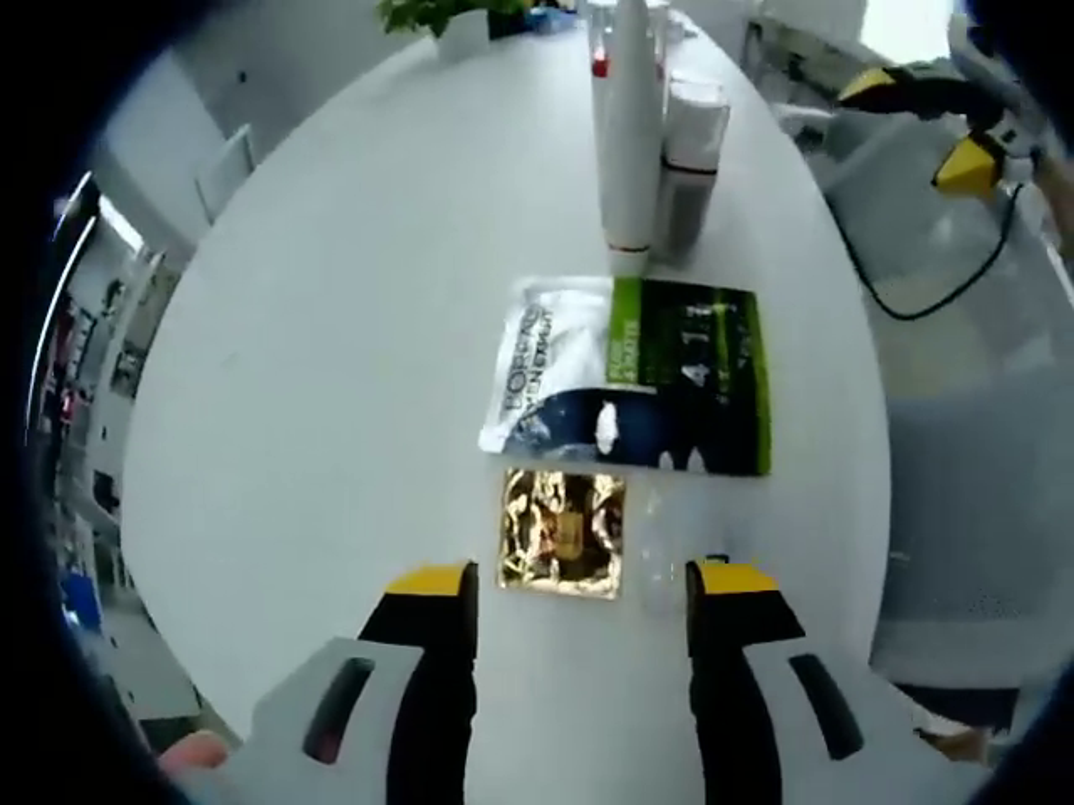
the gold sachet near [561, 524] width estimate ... 63mm.
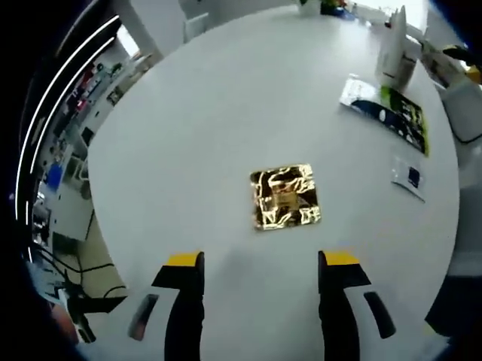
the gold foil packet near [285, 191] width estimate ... 61mm.
